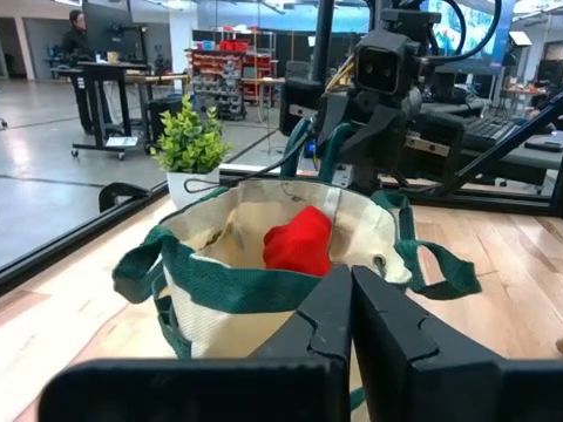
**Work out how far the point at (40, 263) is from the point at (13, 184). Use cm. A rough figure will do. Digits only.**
340

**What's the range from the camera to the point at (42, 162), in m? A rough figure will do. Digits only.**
3.83

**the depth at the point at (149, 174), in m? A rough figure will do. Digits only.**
3.61

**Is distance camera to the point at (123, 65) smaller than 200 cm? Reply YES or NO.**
NO

